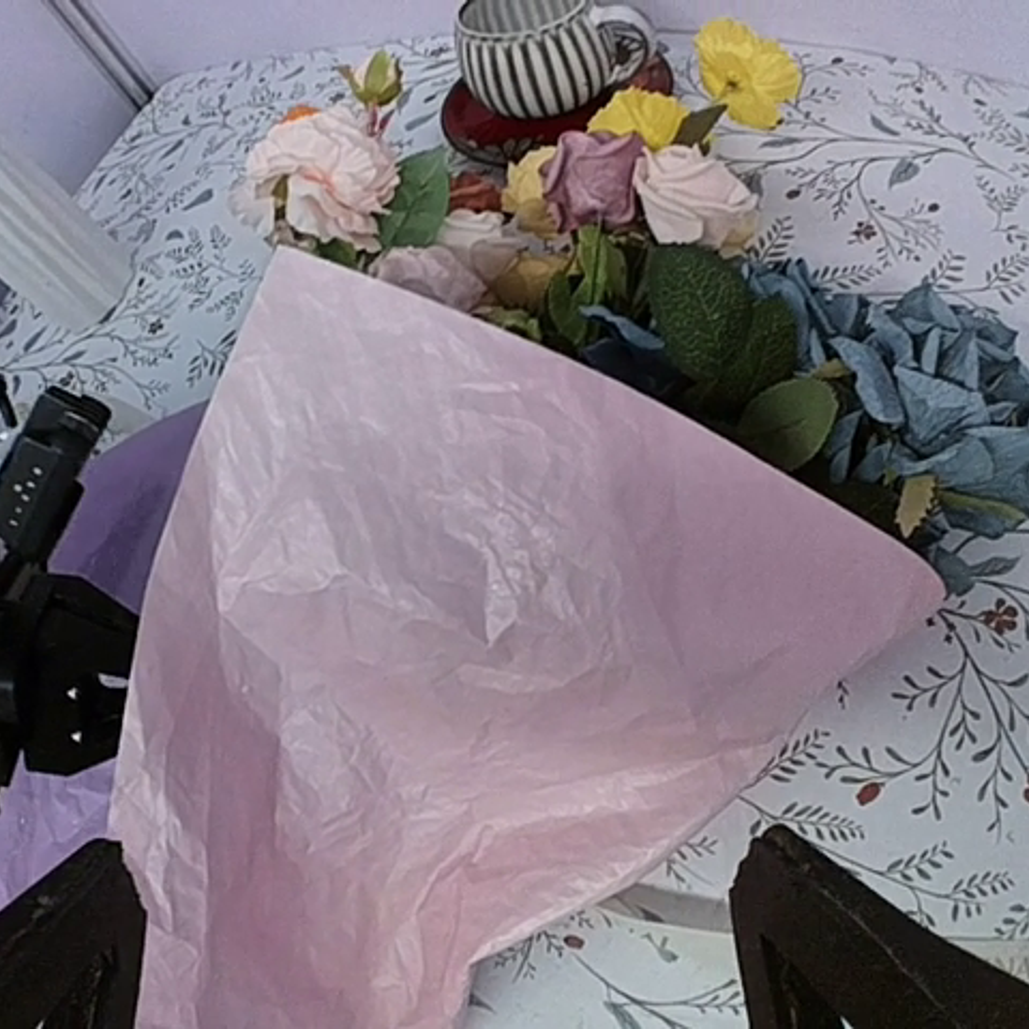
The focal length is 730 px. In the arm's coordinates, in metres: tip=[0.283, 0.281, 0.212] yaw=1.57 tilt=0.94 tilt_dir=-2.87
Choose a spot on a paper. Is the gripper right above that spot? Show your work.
Paper: at (483, 627)
Going straight down, the gripper lands at: (586, 853)
Error right in the image ≈ -0.016 m
Error up in the image ≈ 0.064 m
Image right, in the arm's axes = (cos(yaw), sin(yaw)) = (cos(1.57), sin(1.57)) = (0.001, 1.000)
Image up, in the arm's axes = (-sin(yaw), cos(yaw)) = (-1.000, 0.001)
Move = error right × image right + error up × image up = -0.016 × (0.001, 1.000) + 0.064 × (-1.000, 0.001) = (-0.064, -0.016) m
Goal = tip + move = (0.283, 0.281) + (-0.064, -0.016) = (0.219, 0.265) m
Length of the move = √((-0.064)² + (-0.016)²) = 0.066 m
Lined up (within 0.02 m)? 0.066 ≥ 0.02, so no
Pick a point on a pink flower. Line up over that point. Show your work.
Pink flower: at (588, 176)
Going straight down, the gripper lands at: (586, 853)
Error right in the image ≈ 0.037 m
Error up in the image ≈ 0.229 m
Image right, in the arm's axes = (cos(yaw), sin(yaw)) = (cos(1.57), sin(1.57)) = (0.001, 1.000)
Image up, in the arm's axes = (-sin(yaw), cos(yaw)) = (-1.000, 0.001)
Move = error right × image right + error up × image up = 0.037 × (0.001, 1.000) + 0.229 × (-1.000, 0.001) = (-0.229, 0.037) m
Goal = tip + move = (0.283, 0.281) + (-0.229, 0.037) = (0.054, 0.318) m
Length of the move = √((-0.229)² + 0.037²) = 0.232 m
Lined up before the move (within 0.02 m)? 0.232 ≥ 0.02, so no
